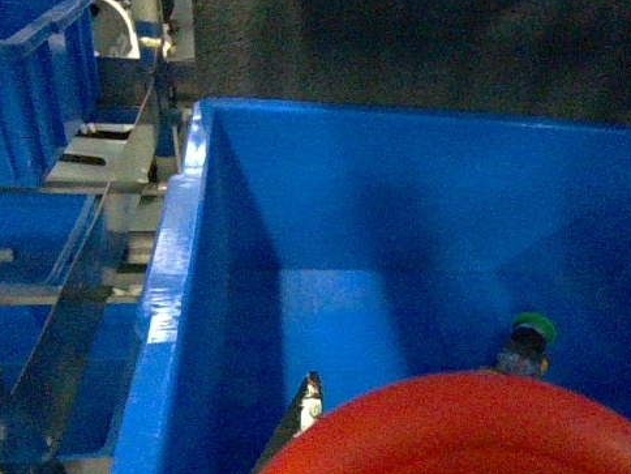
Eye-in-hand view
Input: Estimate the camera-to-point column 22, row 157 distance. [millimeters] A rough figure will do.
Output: 625
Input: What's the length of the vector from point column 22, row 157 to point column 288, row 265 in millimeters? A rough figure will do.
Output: 344
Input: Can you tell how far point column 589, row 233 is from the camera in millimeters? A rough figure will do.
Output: 515
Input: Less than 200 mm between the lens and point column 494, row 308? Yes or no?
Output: no
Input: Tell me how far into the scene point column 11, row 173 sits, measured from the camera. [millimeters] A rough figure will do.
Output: 627
